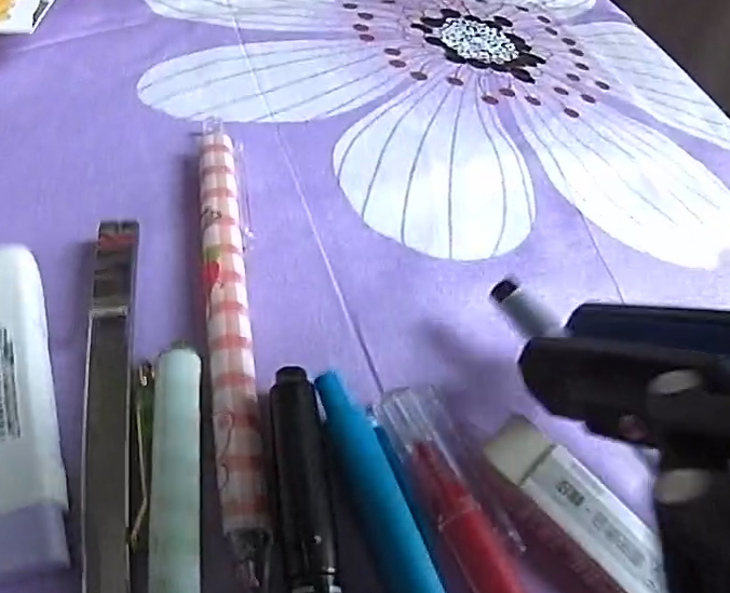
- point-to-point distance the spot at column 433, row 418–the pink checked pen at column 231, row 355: 4.6 centimeters
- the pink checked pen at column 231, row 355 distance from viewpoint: 14.1 centimeters
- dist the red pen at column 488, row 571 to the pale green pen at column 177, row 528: 6.2 centimeters
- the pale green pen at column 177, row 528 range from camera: 11.6 centimeters
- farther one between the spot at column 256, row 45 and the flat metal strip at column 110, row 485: The spot at column 256, row 45
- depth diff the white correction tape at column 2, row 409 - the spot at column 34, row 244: -4.7 centimeters
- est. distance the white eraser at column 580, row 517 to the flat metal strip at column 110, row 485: 9.8 centimeters
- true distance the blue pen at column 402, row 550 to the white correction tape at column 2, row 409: 8.5 centimeters
